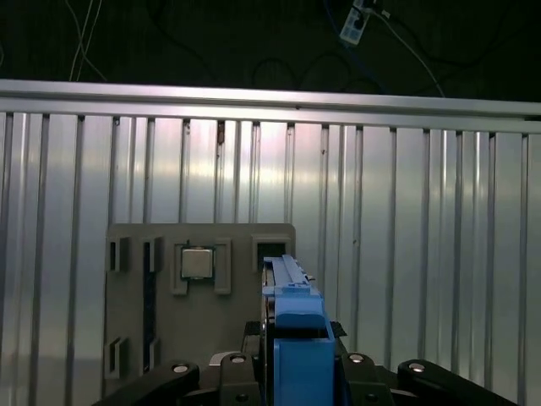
- distance camera pixel 254,290
Spell it out.
- Thirty-seven centimetres
- camera to pixel 485,42 distance pls
Spell it out.
- One hundred twenty-seven centimetres
- Measured from the camera, is pixel 347,382 farther than pixel 445,337? Reply YES or NO.
- NO
- In the actual world, pixel 254,290 is how far from pixel 445,337? Spell it out.
- Twenty-three centimetres
- Report the depth value at pixel 63,238. Spell it out.
- Thirty-seven centimetres
- Estimate the distance from the camera to pixel 461,182. Spell it out.
- Thirty-nine centimetres
